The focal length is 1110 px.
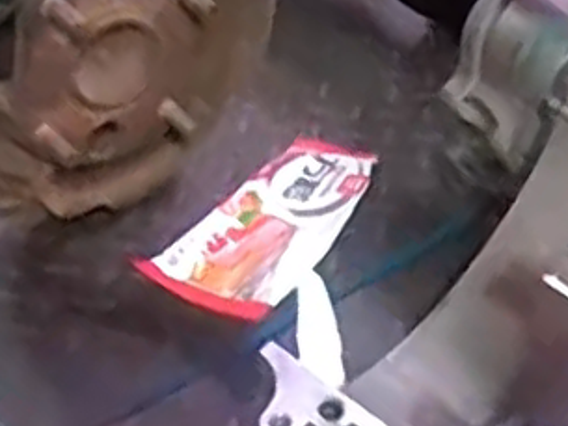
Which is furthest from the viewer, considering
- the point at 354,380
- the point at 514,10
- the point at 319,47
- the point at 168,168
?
the point at 319,47

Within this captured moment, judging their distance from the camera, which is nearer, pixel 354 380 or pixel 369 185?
pixel 354 380

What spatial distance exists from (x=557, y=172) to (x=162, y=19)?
9.95 inches

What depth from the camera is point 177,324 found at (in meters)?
0.68

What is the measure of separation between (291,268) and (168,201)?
127 millimetres

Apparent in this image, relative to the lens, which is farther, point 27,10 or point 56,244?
point 56,244

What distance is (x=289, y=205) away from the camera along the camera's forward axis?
0.74 meters

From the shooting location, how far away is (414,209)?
737 millimetres

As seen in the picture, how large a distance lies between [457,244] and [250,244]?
132 millimetres

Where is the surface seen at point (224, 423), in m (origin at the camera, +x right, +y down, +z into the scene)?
(-0.031, 0.112, 0.617)

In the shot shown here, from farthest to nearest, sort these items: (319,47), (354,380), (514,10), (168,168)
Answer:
(319,47)
(168,168)
(514,10)
(354,380)

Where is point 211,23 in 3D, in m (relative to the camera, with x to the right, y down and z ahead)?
(-0.046, -0.120, 0.705)

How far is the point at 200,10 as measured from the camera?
66.0 cm

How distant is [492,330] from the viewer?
649 millimetres

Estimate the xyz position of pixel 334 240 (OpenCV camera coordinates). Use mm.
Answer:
(33, 18, 720)

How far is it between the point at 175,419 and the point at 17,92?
0.21 meters

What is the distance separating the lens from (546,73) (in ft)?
2.17

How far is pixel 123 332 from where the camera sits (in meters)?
0.69

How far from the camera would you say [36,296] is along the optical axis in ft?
2.32

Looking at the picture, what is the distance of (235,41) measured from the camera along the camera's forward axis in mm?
734

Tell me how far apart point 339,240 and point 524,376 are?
15.1cm

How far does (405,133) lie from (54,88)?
0.915ft

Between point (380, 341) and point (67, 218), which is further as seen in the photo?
point (67, 218)
